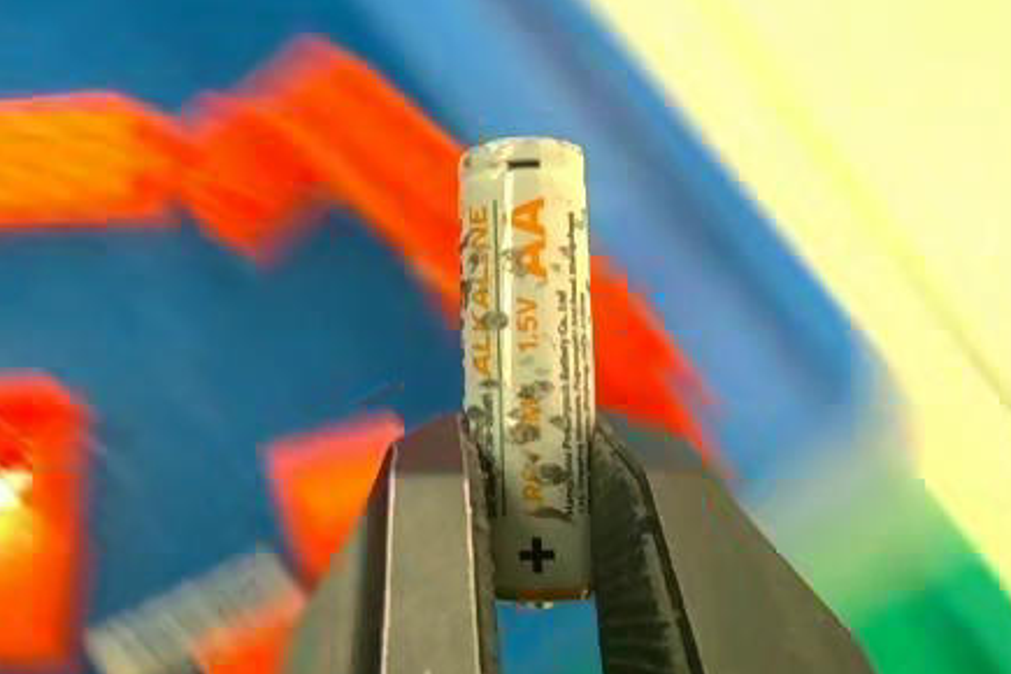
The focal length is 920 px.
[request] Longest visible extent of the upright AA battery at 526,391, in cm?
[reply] It's 5.1 centimeters long.
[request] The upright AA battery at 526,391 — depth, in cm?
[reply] About 9.6 centimeters.
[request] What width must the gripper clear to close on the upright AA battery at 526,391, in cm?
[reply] It measures about 1.4 centimeters.
